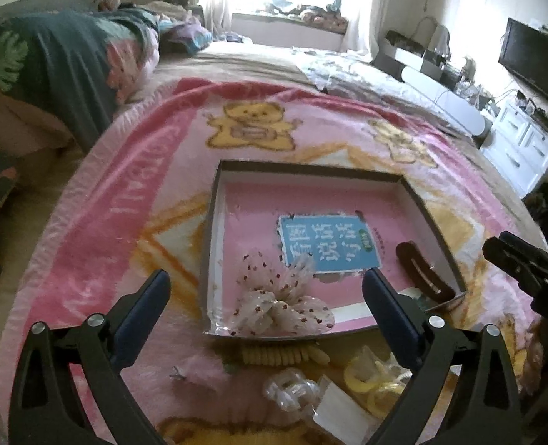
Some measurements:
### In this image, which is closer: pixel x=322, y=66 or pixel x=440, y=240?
pixel x=440, y=240

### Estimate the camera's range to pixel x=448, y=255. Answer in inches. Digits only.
10.0

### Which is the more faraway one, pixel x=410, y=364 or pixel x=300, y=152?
pixel x=300, y=152

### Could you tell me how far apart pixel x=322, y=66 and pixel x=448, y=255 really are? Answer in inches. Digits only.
43.3

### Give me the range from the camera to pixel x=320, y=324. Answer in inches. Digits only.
7.1

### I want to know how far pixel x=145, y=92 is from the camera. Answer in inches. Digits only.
20.5

